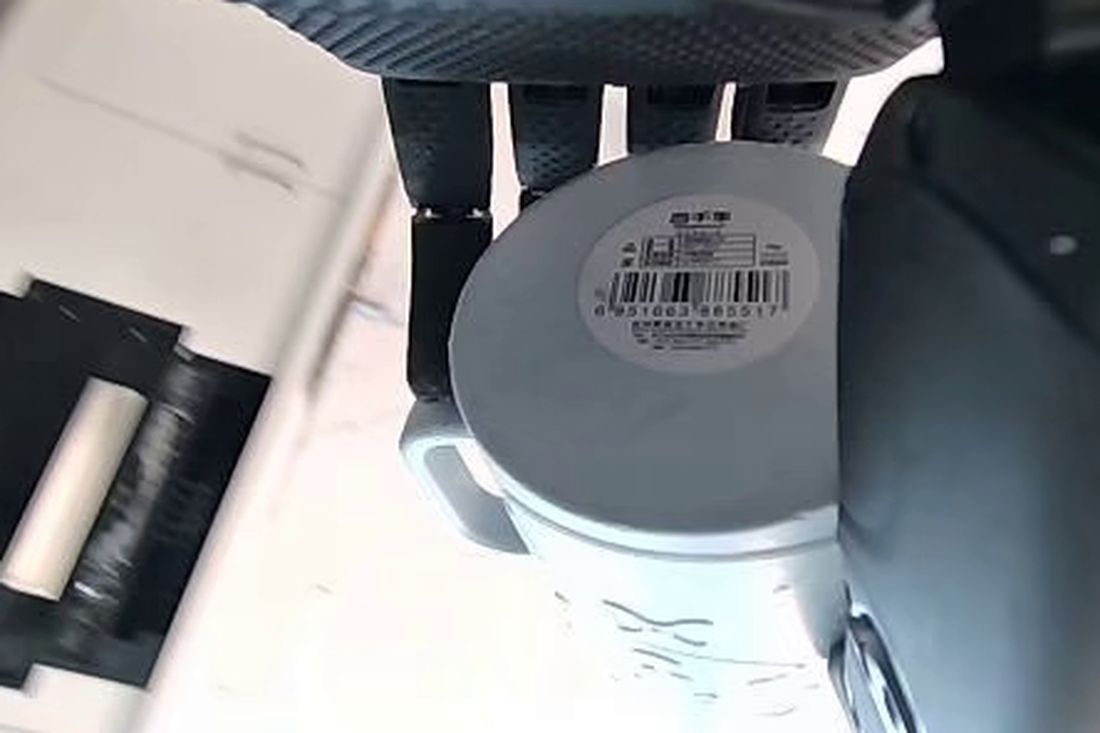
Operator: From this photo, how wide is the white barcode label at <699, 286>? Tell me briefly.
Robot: The white barcode label at <699, 286> has a width of 1.1 in.
